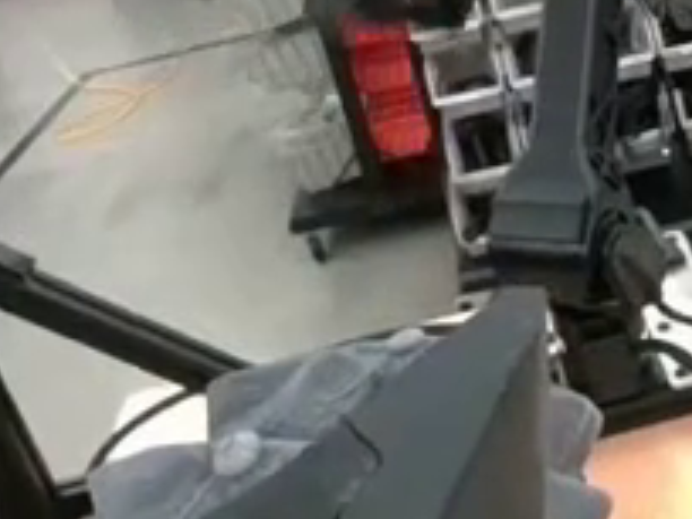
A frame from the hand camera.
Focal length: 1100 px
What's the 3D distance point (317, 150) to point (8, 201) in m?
approx 1.38 m
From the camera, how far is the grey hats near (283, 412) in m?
Approximately 0.48 m.
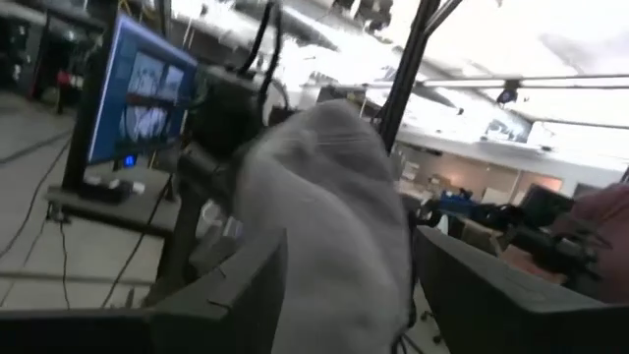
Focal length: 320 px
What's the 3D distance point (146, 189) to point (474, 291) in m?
approx 1.27 m
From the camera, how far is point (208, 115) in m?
Approximately 0.32 m.
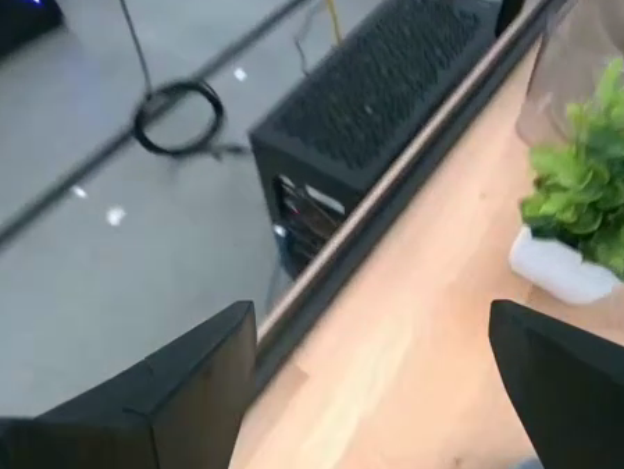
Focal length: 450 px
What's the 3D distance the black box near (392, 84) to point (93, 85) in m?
approx 1.43 m
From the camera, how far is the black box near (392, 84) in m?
Approximately 0.83 m.
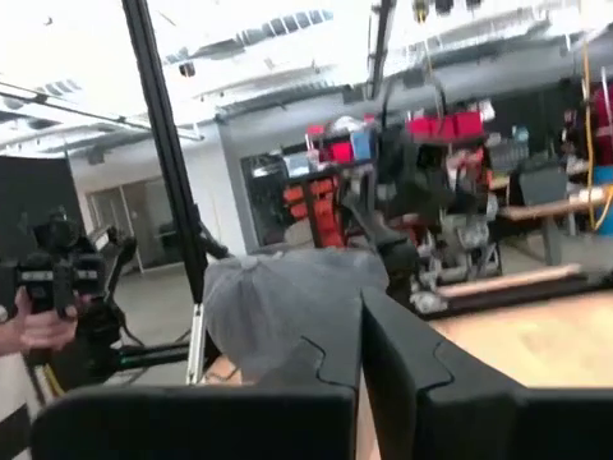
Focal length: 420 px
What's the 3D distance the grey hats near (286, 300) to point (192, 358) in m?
approx 0.41 m
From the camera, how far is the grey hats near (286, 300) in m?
Approximately 0.41 m.
